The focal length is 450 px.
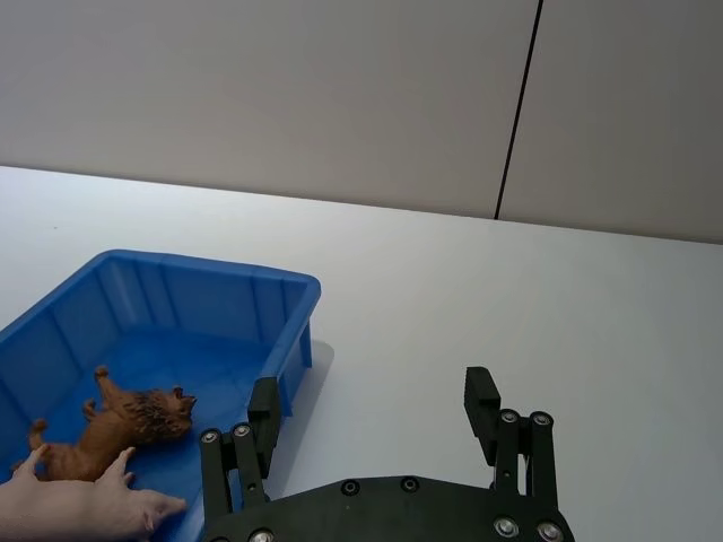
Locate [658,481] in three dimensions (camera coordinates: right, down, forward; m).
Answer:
(0.187, 0.132, 0.277)

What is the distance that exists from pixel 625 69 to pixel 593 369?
29.4 cm

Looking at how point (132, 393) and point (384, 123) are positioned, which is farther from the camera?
point (384, 123)

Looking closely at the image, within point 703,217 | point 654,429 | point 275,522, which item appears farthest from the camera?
point 703,217

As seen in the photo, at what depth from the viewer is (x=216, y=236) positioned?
0.497 metres

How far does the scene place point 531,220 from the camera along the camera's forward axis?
53.8 cm

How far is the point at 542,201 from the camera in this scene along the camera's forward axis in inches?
20.52

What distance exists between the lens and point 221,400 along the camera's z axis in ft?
1.044

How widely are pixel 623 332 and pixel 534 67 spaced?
27.1cm

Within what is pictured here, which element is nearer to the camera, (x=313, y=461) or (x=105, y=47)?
(x=313, y=461)

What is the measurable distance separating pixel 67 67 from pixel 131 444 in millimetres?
503

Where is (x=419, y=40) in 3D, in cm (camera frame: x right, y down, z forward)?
(6.0, -23.8, 45.4)

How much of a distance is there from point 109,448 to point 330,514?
0.218 metres

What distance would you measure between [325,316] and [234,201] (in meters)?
0.248

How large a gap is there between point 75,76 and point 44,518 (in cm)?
53.5

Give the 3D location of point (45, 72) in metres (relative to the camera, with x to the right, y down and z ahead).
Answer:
(-0.396, -0.250, 0.554)

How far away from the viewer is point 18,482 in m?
0.226

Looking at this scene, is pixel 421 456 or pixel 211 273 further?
pixel 211 273

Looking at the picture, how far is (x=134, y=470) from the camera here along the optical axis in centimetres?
27.3

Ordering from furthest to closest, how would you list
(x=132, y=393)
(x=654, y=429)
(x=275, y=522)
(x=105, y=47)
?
(x=105, y=47)
(x=654, y=429)
(x=132, y=393)
(x=275, y=522)

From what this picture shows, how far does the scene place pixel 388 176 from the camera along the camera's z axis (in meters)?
0.546

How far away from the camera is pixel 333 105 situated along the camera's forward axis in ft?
1.675

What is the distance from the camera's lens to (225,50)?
1.637 feet
